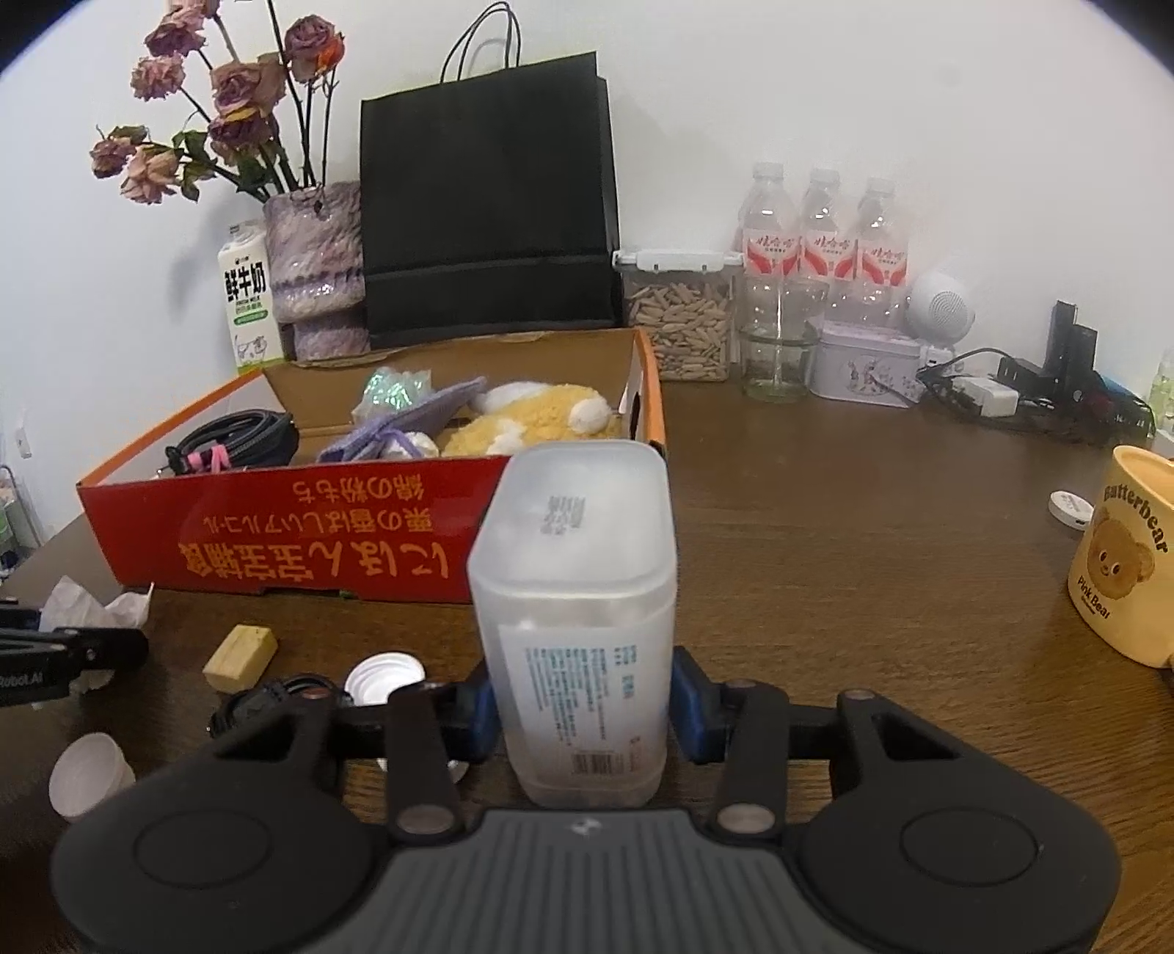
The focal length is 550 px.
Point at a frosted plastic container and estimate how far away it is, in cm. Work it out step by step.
Location: (580, 558)
Edges: (478, 625), (674, 622)
Span in the image = √((674 − 478)² + (625 − 622)²) = 196 px
Real span ≈ 3.5 cm
Depth = focal length × real span ÷ span in the image = 550 × 3.5 ÷ 196 = 9.8 cm
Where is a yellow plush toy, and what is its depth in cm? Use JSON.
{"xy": [527, 422], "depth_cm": 27.1}
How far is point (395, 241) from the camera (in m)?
0.465
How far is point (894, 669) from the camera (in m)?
0.184
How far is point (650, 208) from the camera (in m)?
0.512
